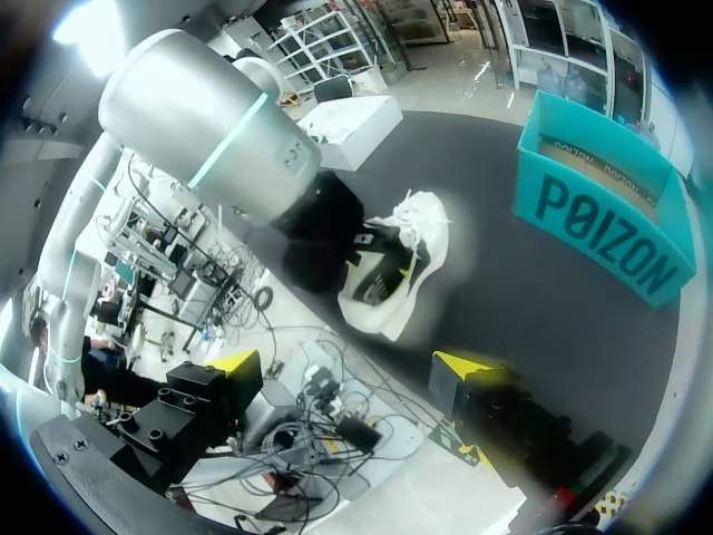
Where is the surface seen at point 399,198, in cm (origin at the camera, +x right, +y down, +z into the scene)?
(11.5, -16.1, 50.6)

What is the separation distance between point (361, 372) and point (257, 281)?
3.835 feet

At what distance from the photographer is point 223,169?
13.0cm

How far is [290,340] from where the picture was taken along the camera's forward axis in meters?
1.414

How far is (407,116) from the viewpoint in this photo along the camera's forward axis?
2.140 ft

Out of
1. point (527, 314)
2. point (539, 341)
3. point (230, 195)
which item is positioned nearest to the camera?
point (230, 195)

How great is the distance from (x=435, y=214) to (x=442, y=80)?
318.0 centimetres

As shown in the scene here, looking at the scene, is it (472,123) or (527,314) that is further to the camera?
(472,123)

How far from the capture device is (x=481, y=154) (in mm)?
455

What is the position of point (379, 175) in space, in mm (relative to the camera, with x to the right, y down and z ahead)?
(80, -245, 571)

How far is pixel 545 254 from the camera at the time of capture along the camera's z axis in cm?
30.5

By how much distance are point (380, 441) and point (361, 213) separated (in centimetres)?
99.9

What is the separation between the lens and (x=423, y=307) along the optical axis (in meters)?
0.379

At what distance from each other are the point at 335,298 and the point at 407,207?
221 millimetres

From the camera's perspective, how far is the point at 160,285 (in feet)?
10.279

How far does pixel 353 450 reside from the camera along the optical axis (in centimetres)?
82.5

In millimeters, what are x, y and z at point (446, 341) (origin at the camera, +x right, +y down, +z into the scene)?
(154, 112, 337)

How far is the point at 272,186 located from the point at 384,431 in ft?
3.430

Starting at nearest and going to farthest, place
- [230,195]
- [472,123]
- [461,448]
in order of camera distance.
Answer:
[230,195] → [472,123] → [461,448]

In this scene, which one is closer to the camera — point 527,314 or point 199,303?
point 527,314

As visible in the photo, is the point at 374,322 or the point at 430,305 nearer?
the point at 374,322

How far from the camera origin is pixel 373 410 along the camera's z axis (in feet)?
2.975

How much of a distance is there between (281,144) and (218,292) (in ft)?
6.803
